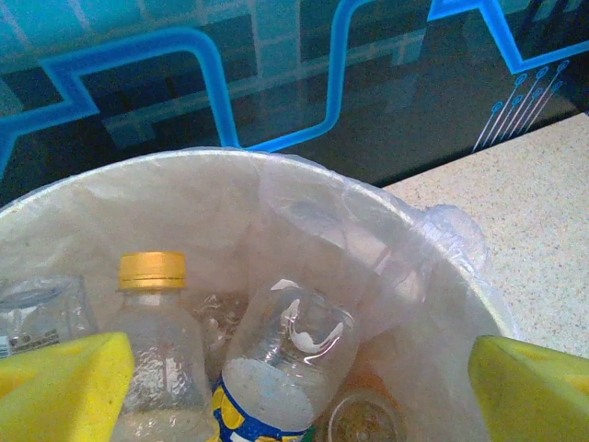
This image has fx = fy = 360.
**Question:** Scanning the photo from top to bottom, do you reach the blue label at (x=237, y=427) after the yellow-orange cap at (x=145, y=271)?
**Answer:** yes

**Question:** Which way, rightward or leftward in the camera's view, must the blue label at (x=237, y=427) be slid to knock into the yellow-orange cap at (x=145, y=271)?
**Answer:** leftward

